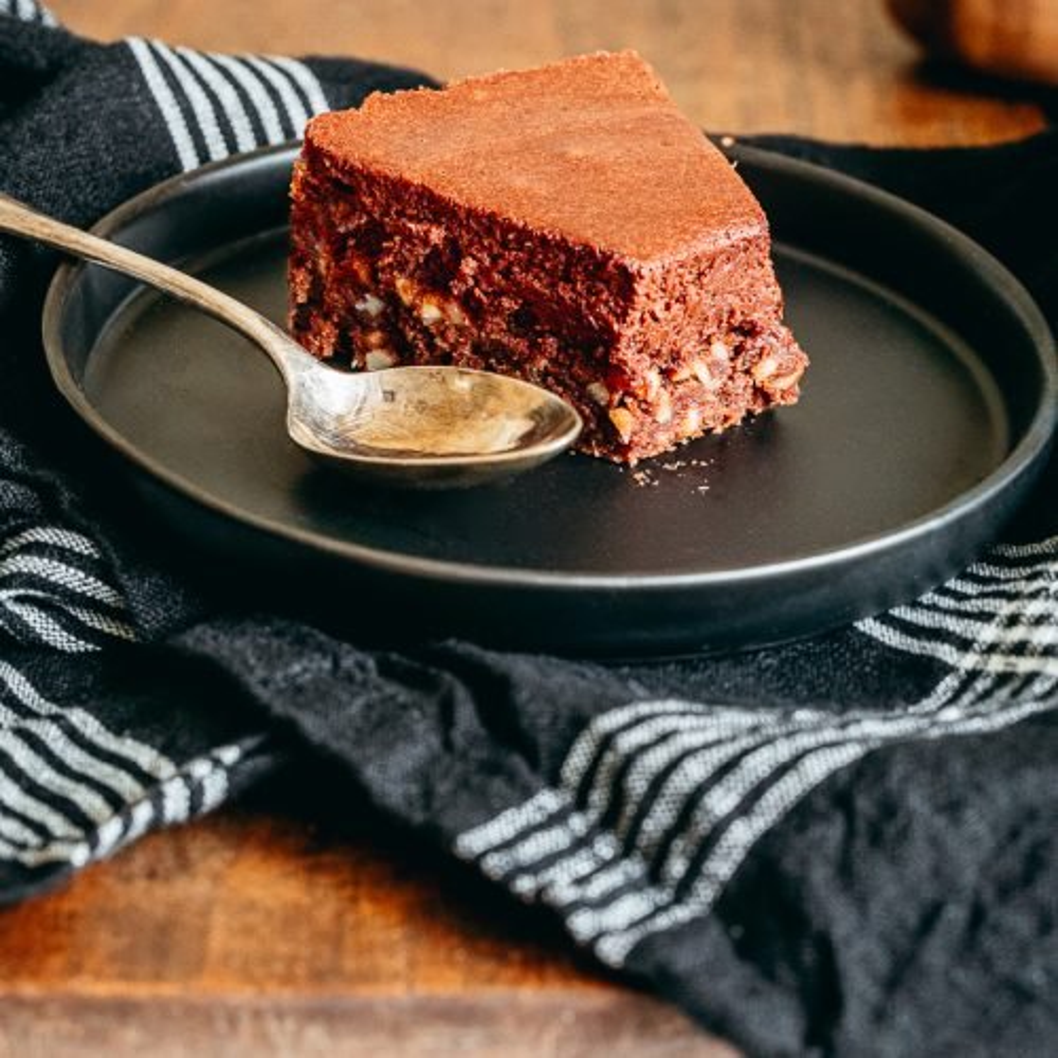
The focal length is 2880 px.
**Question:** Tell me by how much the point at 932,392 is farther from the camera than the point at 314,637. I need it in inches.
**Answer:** It's 3.0 inches deeper.

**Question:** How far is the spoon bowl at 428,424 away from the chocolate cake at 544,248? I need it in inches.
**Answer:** I'd say 1.4 inches.

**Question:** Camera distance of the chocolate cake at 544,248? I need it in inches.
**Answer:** Depth: 19.3 inches.

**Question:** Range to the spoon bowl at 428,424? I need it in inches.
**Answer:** I'd estimate 19.4 inches.

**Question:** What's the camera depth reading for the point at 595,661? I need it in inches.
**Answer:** 17.8 inches from the camera.

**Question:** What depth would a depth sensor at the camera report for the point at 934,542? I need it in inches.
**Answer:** Around 17.8 inches.

